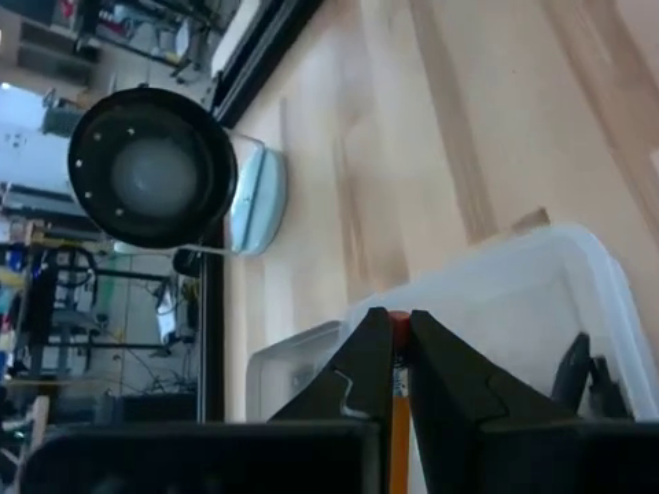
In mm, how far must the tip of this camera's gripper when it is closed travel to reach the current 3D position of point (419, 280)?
87

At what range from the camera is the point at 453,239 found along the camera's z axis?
228 mm

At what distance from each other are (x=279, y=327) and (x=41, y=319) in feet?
9.455

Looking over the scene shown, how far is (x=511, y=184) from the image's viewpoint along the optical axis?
204 mm

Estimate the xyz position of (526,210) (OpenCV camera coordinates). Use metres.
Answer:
(0.089, -0.016, 0.195)

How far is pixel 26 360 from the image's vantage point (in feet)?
9.691

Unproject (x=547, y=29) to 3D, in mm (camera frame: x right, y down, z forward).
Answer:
(102, -102, 200)

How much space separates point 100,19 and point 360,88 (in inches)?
169.53

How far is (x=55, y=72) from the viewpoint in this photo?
14.648ft

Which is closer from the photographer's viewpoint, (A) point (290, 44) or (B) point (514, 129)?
(B) point (514, 129)

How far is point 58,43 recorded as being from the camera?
447.2 cm

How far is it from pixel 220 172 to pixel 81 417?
311.8 centimetres

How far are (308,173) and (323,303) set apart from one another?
11.4 centimetres

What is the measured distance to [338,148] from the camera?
336 mm

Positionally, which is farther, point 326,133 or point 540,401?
point 326,133

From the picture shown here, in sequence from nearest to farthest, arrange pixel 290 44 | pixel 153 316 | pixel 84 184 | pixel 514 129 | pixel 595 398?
pixel 595 398, pixel 514 129, pixel 84 184, pixel 290 44, pixel 153 316

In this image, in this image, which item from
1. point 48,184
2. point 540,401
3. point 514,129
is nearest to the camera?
point 540,401

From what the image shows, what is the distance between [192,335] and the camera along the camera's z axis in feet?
9.663

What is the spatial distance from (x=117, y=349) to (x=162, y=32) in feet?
8.694

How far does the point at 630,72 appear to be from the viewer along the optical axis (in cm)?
16.6

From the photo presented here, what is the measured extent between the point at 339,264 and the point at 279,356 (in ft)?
0.256

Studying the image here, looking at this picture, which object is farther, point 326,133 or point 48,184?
point 48,184

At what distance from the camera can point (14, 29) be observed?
4.326 meters

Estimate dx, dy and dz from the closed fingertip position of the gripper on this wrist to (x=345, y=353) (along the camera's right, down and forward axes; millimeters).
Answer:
(-14, -1, -28)

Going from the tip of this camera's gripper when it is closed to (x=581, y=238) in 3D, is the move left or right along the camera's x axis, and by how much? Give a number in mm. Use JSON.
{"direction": "right", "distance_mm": 65}

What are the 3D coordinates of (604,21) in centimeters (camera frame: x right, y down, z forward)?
(11.5, -9.5, 17.8)

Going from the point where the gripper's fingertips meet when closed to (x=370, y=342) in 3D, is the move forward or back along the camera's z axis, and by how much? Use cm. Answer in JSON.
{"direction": "back", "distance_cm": 2.4}
